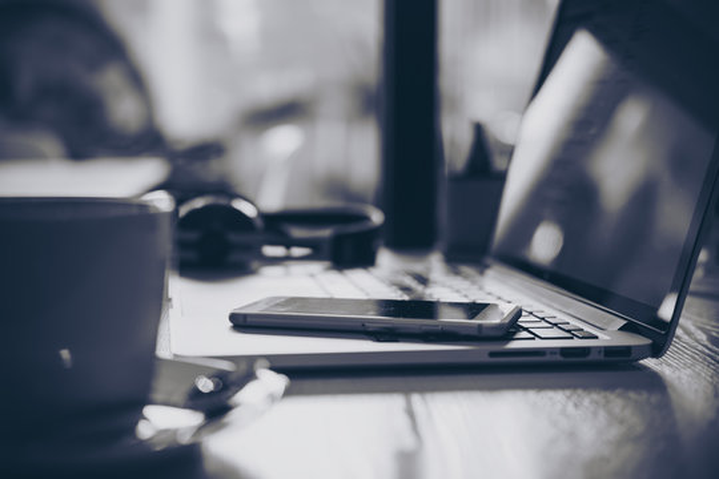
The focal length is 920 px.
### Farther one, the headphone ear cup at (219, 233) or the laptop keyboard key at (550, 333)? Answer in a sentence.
When the headphone ear cup at (219, 233) and the laptop keyboard key at (550, 333) are compared by camera distance, the farther is the headphone ear cup.

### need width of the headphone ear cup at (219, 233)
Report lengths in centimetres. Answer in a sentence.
A gripper closing on the headphone ear cup at (219, 233) needs an opening of about 6.4 centimetres.

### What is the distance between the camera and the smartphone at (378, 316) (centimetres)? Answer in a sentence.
In this image, the depth of the smartphone at (378, 316) is roughly 46.6 centimetres.

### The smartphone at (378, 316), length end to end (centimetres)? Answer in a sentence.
The longest measurement of the smartphone at (378, 316) is around 14.6 centimetres.

